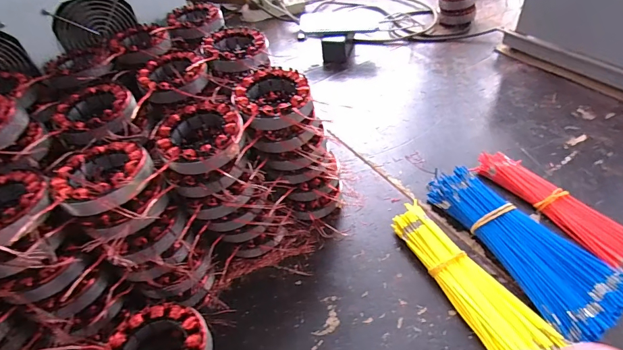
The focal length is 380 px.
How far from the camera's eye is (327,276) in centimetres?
46.3

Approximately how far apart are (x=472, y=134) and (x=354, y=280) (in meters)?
0.334

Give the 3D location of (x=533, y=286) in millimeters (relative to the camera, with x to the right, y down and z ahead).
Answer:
(242, 122, 402)

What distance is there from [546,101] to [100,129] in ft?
2.298

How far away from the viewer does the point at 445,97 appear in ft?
2.282

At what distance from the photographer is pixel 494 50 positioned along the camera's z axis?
0.805 meters

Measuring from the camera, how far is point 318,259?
0.481 meters

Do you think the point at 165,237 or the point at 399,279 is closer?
the point at 165,237

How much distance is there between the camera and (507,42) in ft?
2.625

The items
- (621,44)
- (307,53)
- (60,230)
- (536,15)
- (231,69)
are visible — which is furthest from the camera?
(307,53)

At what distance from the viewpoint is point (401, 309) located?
41.8 cm

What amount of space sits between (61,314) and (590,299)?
1.710 feet

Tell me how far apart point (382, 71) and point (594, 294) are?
0.561 metres

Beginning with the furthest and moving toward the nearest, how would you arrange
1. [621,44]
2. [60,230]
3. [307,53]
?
[307,53] → [621,44] → [60,230]

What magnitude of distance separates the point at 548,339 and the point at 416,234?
168mm

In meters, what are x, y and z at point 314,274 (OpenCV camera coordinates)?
(0.004, 0.124, 0.467)

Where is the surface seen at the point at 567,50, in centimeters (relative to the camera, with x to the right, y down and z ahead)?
(48.2, -23.5, 69.7)

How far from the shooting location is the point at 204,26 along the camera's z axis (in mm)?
597

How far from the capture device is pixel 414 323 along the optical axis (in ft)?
1.328

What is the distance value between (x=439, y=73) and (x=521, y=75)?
0.155 m

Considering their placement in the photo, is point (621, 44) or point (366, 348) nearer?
point (366, 348)

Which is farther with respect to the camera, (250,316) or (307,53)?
(307,53)

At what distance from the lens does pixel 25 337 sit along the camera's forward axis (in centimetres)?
39.5
